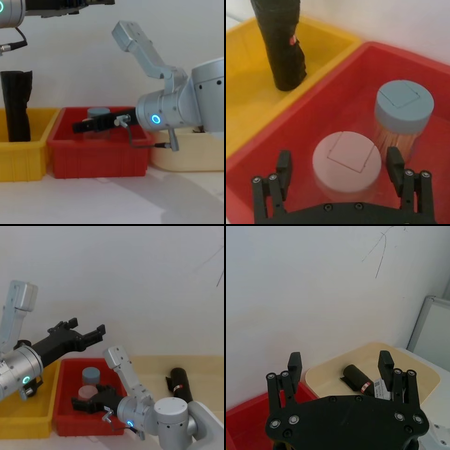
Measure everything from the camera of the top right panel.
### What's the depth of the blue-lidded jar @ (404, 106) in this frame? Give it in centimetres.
19.9 centimetres

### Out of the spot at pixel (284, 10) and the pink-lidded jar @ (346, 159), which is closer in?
The pink-lidded jar @ (346, 159)

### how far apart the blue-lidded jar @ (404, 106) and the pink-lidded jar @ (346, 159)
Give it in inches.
2.8 inches

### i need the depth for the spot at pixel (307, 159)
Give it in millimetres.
255 millimetres

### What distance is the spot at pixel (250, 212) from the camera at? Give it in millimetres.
154 millimetres

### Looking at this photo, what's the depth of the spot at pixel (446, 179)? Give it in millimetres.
241 millimetres

